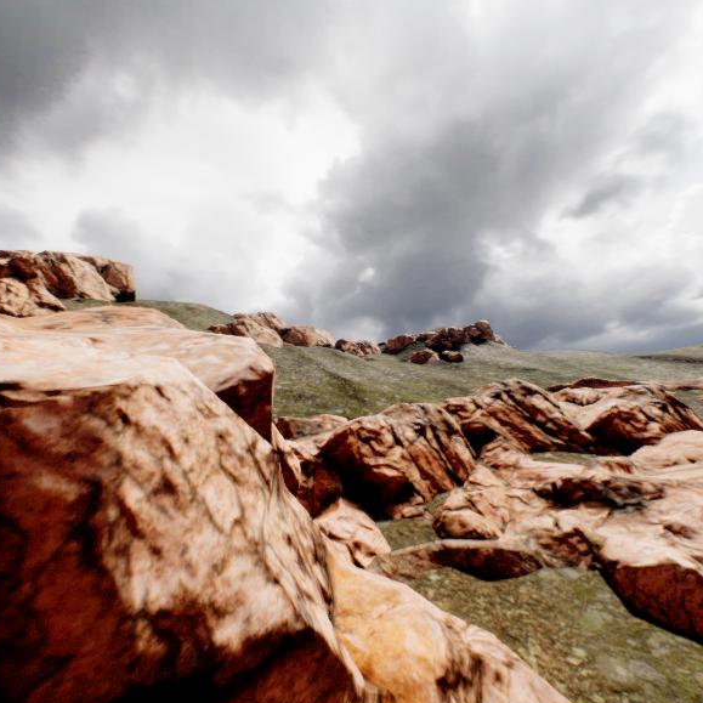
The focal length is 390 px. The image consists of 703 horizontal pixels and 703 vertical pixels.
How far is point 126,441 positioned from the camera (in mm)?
7053

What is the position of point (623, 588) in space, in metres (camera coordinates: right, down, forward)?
(14.62, 12.76, 20.87)

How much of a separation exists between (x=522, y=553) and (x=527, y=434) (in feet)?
69.4

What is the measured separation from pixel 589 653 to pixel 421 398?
151ft

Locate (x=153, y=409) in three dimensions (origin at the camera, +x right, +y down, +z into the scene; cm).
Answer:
(-399, 119, 789)

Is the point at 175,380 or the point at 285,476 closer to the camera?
the point at 175,380

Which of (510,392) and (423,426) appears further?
(510,392)

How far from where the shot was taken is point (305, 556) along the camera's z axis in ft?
38.2

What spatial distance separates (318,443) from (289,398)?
76.3 ft

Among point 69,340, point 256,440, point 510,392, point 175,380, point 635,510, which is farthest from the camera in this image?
point 510,392

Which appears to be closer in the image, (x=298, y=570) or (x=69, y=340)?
(x=298, y=570)

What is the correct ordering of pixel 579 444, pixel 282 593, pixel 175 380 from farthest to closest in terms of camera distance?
pixel 579 444 > pixel 175 380 > pixel 282 593

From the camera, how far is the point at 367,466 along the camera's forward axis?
31669mm

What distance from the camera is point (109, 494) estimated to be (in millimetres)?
6536

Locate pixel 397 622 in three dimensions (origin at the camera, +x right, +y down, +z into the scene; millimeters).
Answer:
(1417, 8300, 11938)

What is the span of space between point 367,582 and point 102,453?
1027 cm

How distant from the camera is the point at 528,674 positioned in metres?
12.4

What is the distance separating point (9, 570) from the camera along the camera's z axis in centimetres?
583

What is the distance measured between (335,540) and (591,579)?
15.0 m

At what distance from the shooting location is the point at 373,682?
9907 mm

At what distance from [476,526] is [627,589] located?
27.9 ft

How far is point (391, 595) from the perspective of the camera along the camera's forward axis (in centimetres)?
1290

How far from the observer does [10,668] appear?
5.50m
